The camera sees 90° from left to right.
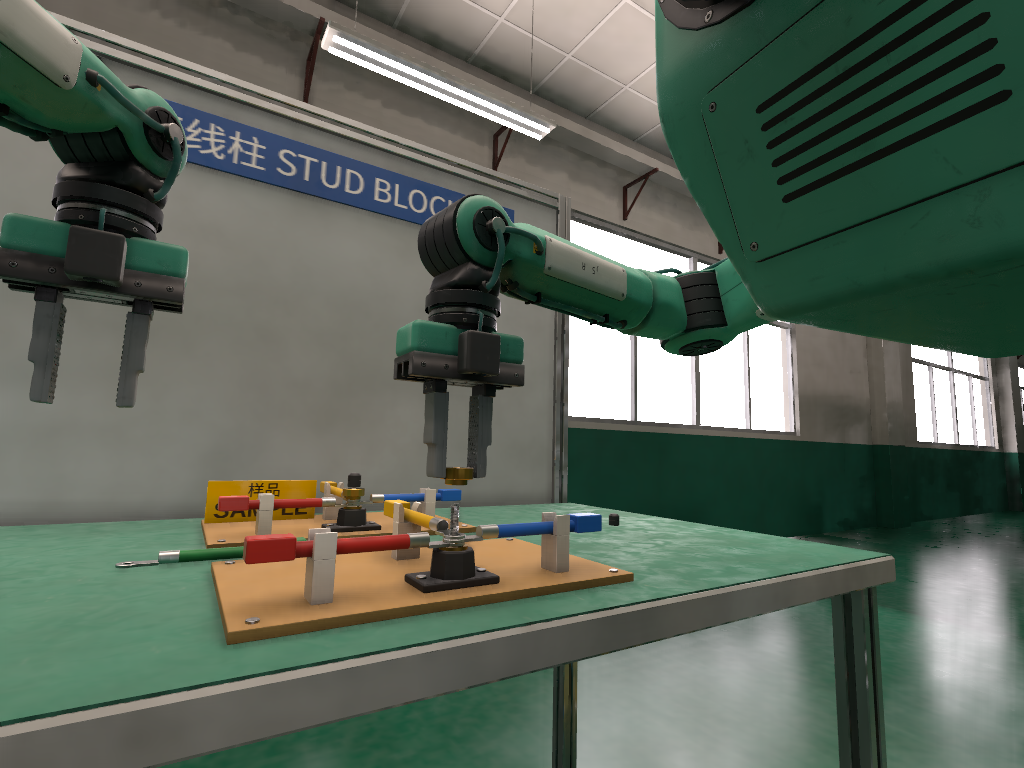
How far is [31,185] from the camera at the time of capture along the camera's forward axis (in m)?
0.78

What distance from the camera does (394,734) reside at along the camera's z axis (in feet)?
5.76

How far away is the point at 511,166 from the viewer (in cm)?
452.1

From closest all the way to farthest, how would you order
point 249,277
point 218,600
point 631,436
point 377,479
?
point 218,600
point 249,277
point 377,479
point 631,436

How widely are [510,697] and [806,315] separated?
2.20m

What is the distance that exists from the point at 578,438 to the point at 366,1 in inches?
143.70

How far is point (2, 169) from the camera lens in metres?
0.76

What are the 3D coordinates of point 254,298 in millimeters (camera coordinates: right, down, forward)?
(-463, -154, 926)

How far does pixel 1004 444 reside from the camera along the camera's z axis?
10.65 m

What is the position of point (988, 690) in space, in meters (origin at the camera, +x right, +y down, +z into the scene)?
(2.049, 1.318, 2.215)

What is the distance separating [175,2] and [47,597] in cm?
419.2

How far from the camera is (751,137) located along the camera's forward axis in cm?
24.4

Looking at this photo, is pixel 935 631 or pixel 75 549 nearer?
pixel 75 549

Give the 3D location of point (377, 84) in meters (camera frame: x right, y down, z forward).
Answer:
(-1.021, -2.274, 3.911)

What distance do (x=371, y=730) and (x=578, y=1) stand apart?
4.20m

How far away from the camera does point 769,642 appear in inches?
106.93

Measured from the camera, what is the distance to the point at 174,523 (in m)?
0.78

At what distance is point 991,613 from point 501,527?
4449mm

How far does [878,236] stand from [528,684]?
2351 millimetres

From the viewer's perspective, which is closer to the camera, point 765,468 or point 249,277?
point 249,277

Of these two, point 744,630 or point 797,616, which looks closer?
point 744,630

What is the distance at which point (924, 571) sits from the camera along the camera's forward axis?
4549 mm

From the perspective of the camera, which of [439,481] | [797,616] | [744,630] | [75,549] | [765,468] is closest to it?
[75,549]
